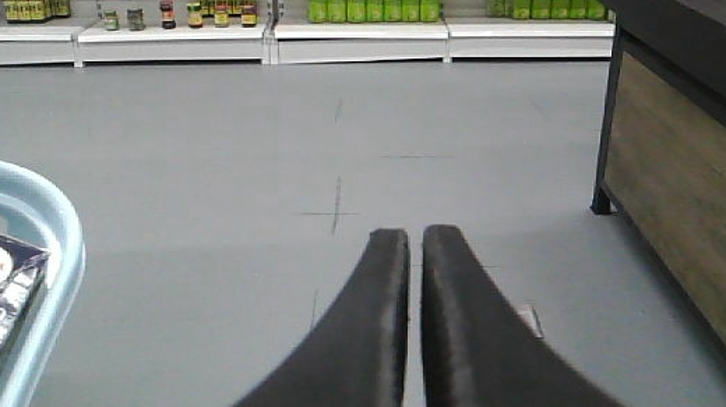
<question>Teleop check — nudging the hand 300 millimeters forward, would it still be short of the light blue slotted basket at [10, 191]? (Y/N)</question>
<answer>N.</answer>
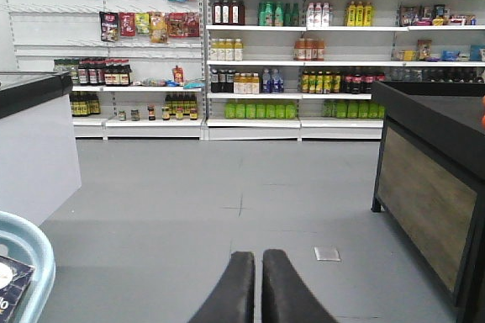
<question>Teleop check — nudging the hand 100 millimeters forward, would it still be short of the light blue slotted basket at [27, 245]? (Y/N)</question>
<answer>Y.</answer>
